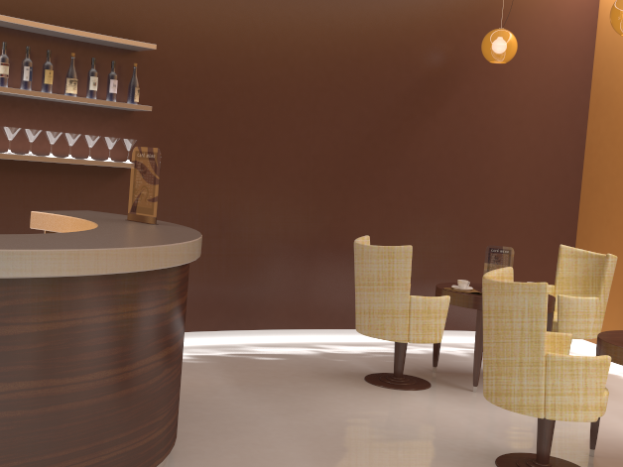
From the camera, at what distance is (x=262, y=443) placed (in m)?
4.67

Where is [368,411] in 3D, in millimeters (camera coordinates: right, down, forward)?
(353, 1106, 5476)

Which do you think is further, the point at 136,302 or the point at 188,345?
the point at 188,345

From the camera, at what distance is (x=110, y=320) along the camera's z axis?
346 cm

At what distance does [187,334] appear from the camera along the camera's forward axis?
281 inches

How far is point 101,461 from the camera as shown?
11.5ft

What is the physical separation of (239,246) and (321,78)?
5.18ft

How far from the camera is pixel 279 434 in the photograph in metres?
4.85

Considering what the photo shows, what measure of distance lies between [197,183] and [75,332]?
12.1 feet

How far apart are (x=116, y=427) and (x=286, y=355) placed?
3.42m

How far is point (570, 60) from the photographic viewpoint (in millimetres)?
8263

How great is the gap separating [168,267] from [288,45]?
3931 millimetres

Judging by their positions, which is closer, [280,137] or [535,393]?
[535,393]

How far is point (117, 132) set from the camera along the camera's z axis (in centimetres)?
647

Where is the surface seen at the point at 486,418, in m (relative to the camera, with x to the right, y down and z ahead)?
(1.10, 1.16, 5.55)

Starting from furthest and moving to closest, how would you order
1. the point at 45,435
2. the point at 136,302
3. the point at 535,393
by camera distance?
the point at 535,393 > the point at 136,302 > the point at 45,435

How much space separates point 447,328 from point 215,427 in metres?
3.71

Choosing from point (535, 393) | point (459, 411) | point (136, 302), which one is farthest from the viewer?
point (459, 411)

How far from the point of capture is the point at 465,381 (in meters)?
6.56

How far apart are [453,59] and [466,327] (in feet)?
8.06

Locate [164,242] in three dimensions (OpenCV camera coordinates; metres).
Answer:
(-0.63, 0.04, 3.77)

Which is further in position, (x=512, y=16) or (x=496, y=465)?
(x=512, y=16)

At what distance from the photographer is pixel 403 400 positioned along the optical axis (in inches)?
230
